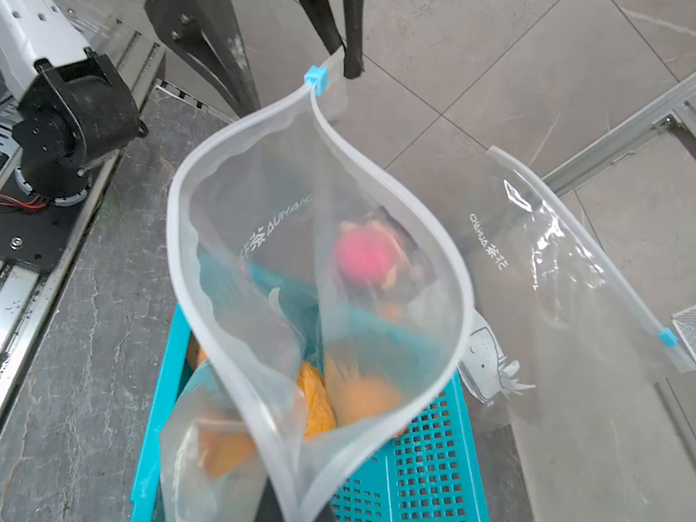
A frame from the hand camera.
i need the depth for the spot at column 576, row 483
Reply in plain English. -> By my estimate, the spot at column 576, row 483 is 65.7 cm from the camera.
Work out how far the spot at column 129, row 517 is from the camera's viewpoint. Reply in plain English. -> The depth of the spot at column 129, row 517 is 32.2 cm.
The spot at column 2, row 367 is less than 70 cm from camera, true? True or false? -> true
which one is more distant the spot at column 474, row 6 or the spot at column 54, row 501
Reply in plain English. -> Depth comparison of the spot at column 474, row 6 and the spot at column 54, row 501: the farther is the spot at column 474, row 6.
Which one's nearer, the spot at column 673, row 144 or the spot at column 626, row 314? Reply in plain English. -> Between the spot at column 673, row 144 and the spot at column 626, row 314, the one closer to the camera is the spot at column 626, row 314.
